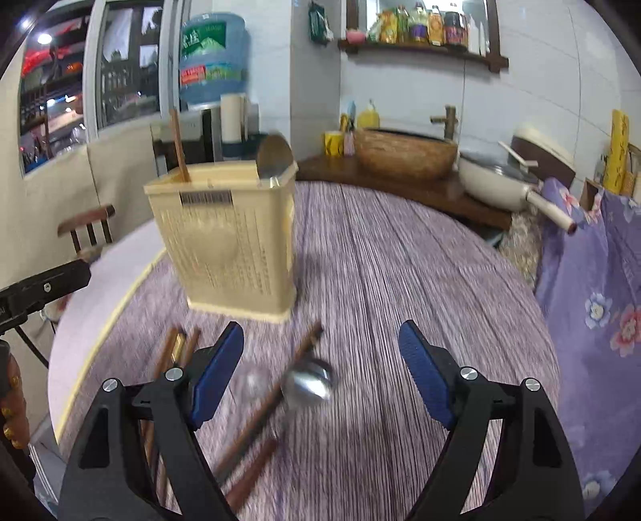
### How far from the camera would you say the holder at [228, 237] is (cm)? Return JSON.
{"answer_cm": 20.2}

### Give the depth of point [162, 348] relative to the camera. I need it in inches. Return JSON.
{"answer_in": 8.5}

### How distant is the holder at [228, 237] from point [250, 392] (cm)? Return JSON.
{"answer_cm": 13.9}

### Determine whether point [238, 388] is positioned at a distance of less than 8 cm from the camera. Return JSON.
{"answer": false}

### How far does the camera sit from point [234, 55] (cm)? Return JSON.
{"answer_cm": 63.2}

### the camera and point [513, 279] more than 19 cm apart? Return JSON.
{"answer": true}

